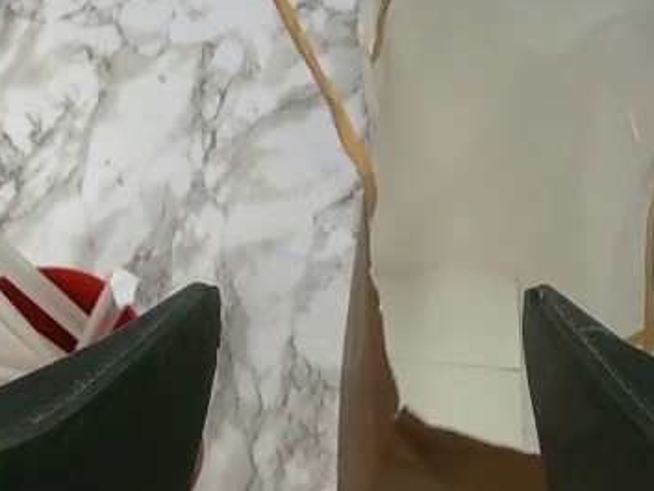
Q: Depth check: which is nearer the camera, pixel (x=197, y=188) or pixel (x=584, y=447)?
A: That would be pixel (x=584, y=447).
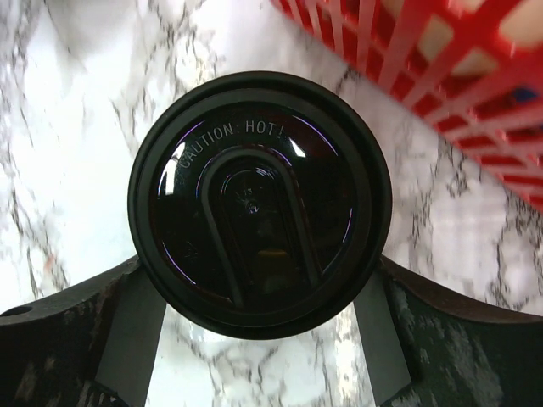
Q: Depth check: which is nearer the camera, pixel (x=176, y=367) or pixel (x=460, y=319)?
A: That would be pixel (x=460, y=319).
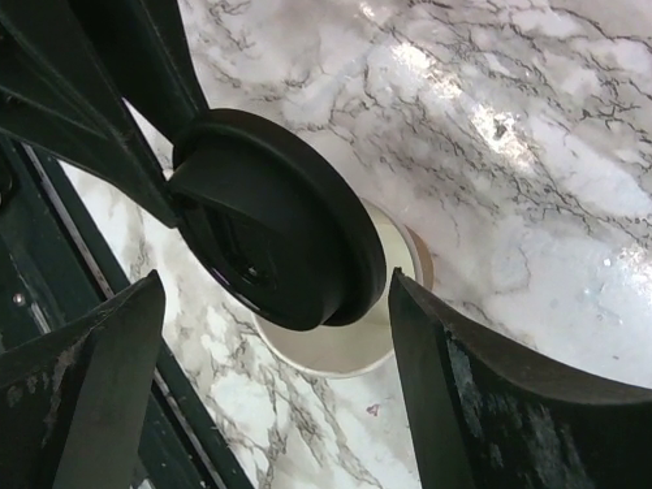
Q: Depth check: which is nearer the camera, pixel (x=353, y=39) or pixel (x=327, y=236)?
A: That would be pixel (x=327, y=236).
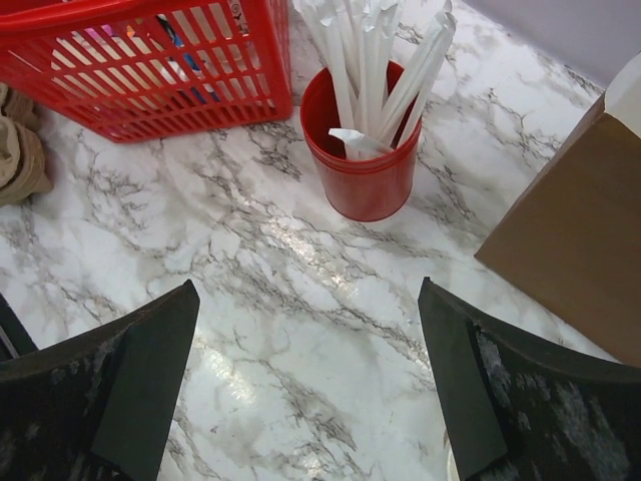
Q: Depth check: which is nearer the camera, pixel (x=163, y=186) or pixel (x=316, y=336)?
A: That would be pixel (x=316, y=336).
